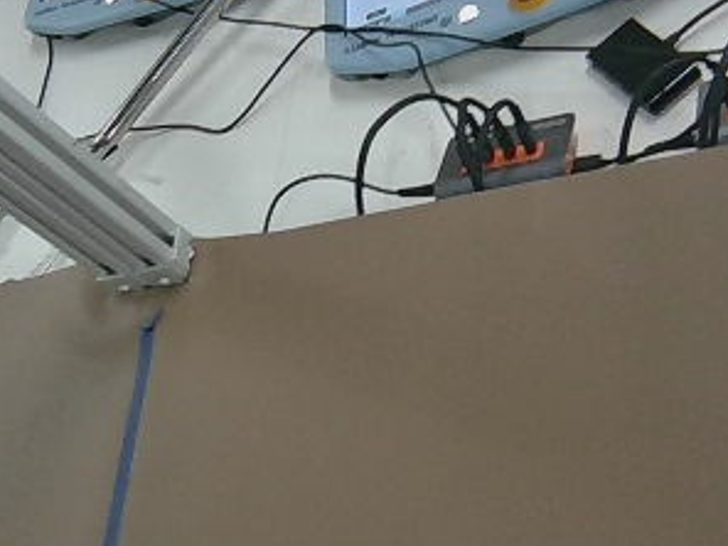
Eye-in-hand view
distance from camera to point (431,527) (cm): 58
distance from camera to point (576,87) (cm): 79
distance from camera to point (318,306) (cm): 68
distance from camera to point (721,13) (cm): 76
